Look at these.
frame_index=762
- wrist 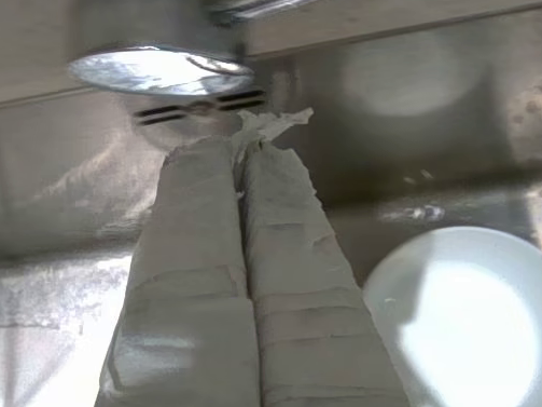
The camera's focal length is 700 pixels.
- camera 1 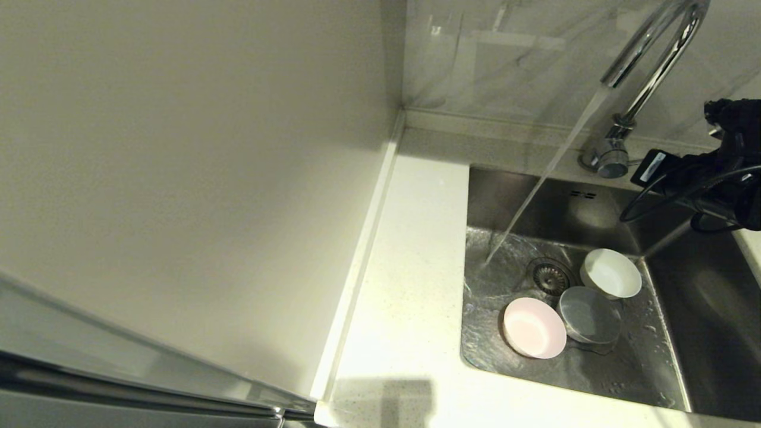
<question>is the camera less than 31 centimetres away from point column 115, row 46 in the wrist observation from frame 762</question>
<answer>Yes.</answer>
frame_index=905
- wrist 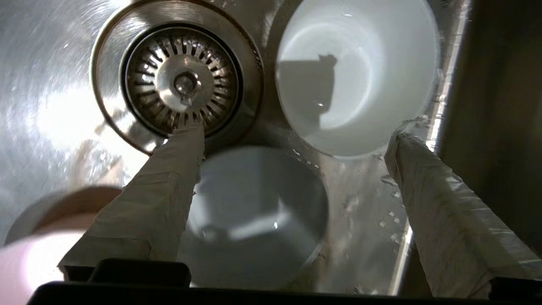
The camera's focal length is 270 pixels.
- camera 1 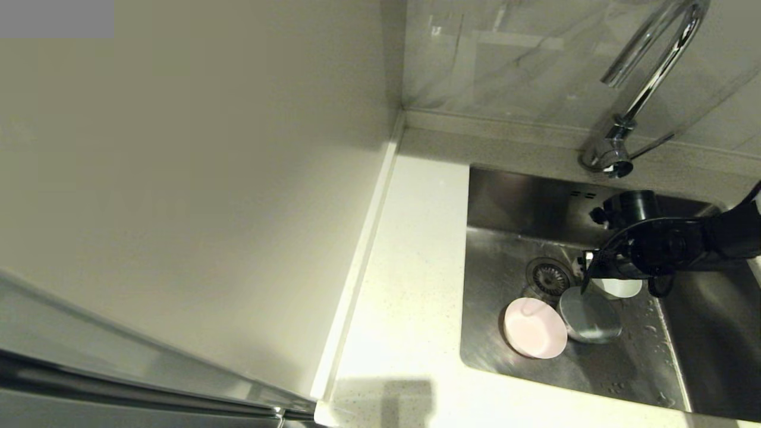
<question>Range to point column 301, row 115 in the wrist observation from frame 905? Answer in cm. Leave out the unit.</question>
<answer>25.5</answer>
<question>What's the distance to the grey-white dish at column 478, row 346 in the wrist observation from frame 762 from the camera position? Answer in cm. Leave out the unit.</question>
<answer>41.8</answer>
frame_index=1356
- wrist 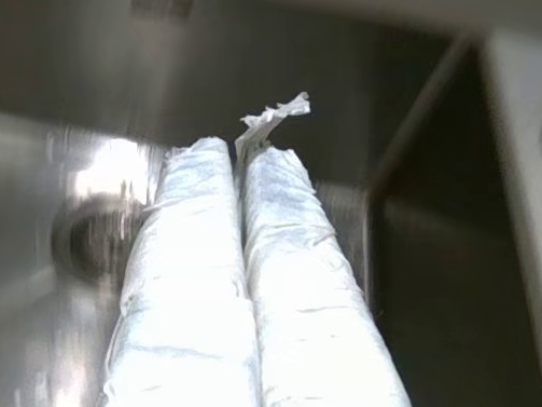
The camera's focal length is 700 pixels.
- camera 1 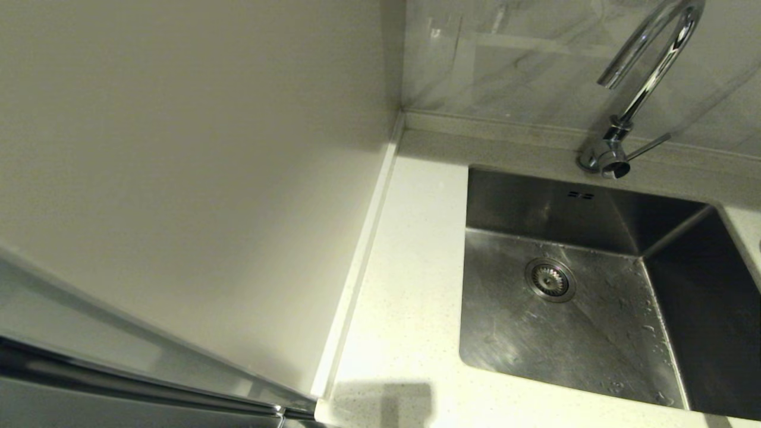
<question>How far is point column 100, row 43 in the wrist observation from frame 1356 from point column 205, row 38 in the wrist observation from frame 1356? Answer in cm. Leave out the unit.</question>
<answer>9.1</answer>
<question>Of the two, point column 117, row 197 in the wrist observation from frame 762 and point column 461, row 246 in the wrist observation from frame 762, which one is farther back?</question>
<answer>point column 461, row 246 in the wrist observation from frame 762</answer>
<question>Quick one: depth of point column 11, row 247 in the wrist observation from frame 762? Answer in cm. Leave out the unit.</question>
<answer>40.1</answer>
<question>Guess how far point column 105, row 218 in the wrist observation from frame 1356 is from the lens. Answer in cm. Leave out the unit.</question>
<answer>64.2</answer>
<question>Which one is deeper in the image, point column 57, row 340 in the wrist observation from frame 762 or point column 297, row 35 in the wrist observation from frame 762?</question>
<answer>point column 57, row 340 in the wrist observation from frame 762</answer>
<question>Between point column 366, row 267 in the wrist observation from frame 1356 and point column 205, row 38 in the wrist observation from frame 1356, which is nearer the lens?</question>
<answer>point column 205, row 38 in the wrist observation from frame 1356</answer>
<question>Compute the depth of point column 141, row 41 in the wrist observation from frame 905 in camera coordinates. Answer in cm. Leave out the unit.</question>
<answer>21.0</answer>
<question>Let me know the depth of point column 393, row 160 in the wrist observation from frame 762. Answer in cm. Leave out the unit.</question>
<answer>37.8</answer>
